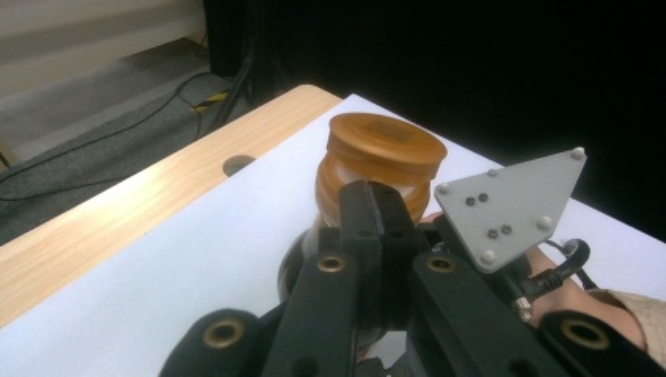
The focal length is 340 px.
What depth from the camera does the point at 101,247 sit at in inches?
13.98

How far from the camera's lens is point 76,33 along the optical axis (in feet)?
3.935

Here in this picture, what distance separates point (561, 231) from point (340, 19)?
0.904 m

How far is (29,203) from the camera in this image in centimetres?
112.6

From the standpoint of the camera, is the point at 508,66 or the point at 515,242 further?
the point at 508,66

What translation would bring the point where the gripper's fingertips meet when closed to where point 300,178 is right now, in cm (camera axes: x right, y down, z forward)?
(-5.1, -2.1, 32.7)

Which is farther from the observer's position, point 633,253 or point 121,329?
point 633,253

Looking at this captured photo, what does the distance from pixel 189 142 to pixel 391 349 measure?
4.475 ft

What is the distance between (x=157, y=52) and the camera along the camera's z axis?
1.871 meters

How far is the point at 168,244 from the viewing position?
347 mm

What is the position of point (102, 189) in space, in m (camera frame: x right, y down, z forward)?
(-0.823, 0.002, 1.210)

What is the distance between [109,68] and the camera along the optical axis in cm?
170.1

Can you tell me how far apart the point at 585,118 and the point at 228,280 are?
2.751ft

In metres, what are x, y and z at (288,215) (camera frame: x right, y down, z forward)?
(-0.052, 0.032, 0.397)

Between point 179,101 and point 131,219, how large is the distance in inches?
55.46

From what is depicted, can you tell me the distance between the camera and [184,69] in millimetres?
1809

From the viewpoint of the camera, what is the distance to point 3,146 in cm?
118.9

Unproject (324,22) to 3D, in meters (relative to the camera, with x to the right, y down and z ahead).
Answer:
(-0.029, -0.547, 1.119)

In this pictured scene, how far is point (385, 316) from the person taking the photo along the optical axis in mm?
83

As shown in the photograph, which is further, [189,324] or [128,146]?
[128,146]

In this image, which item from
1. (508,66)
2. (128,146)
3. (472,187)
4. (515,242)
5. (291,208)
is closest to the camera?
(515,242)

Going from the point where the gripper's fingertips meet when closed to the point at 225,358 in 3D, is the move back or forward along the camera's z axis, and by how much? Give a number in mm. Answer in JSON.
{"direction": "back", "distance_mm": 61}

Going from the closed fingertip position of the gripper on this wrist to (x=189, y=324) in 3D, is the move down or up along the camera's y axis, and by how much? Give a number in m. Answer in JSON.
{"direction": "down", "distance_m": 0.111}

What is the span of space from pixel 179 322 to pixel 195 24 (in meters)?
1.671

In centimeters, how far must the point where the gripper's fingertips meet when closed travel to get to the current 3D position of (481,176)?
10.2

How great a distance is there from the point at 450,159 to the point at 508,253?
380mm

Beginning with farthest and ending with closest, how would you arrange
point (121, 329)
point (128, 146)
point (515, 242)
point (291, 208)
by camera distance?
point (128, 146) > point (291, 208) > point (121, 329) > point (515, 242)
